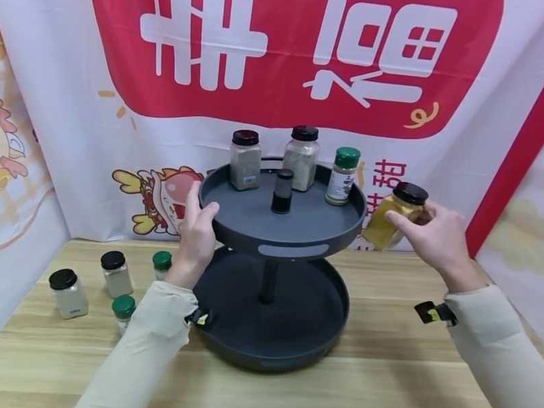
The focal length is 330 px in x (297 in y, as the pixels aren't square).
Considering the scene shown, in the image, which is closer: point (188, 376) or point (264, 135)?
point (188, 376)

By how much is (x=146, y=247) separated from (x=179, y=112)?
0.380 m

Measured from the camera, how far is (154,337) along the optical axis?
37.0cm

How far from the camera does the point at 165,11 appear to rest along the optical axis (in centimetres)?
51.1

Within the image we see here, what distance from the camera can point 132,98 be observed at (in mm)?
590

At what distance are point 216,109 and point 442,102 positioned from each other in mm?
426

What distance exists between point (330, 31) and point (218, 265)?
554 mm

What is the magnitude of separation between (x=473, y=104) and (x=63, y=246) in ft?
3.127

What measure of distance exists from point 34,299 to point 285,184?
22.60 inches

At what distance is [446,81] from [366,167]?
0.226m

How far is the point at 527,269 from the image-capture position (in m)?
0.724

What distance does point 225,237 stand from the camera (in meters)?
0.429

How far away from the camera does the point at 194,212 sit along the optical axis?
0.430m

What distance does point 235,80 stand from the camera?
1.915 feet

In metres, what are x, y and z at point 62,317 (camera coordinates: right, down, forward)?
(-0.399, 0.240, 0.604)

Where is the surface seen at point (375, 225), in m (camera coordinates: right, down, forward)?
(0.149, 0.034, 0.485)

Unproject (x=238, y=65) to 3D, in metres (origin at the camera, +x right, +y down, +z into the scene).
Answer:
(-0.059, -0.271, 0.563)

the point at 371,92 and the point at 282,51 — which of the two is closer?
the point at 282,51

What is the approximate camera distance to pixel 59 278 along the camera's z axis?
1.855ft

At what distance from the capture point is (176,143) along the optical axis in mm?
666

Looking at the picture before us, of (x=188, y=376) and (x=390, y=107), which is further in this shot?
(x=390, y=107)
